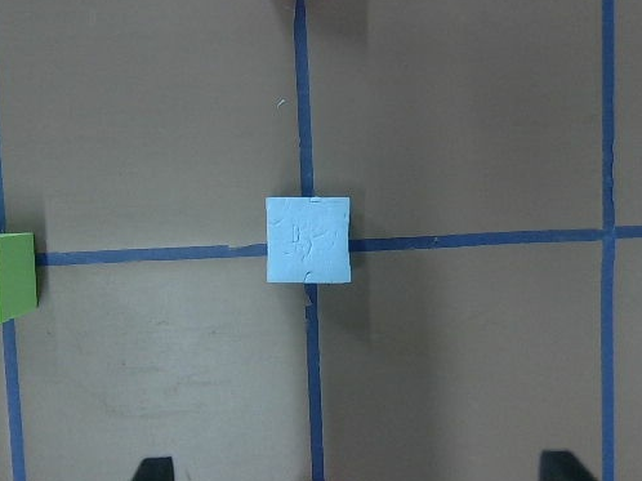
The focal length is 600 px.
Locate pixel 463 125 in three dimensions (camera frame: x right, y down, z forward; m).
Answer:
(0.112, -0.090, 0.474)

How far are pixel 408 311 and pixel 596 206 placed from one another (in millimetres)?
171

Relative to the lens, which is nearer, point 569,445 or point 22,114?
point 22,114

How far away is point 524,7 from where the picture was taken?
471 mm

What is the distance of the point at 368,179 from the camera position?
473 millimetres

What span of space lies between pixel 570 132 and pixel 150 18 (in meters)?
0.339

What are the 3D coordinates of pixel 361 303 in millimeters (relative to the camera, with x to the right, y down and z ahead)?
(32, 51, 477)

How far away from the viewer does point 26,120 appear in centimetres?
45.7

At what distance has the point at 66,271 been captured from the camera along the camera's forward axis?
46.5cm

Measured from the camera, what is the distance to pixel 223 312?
47.3cm

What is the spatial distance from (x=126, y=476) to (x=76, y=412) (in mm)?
66

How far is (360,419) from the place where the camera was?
0.482 m

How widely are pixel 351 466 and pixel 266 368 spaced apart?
0.107 m

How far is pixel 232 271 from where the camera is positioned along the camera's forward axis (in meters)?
0.471

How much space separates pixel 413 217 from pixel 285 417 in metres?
0.190

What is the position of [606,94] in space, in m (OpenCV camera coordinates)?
(0.224, -0.114, 0.478)

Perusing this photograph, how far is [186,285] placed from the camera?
0.470m

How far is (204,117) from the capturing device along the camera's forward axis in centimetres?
46.4

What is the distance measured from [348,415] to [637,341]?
0.242 m
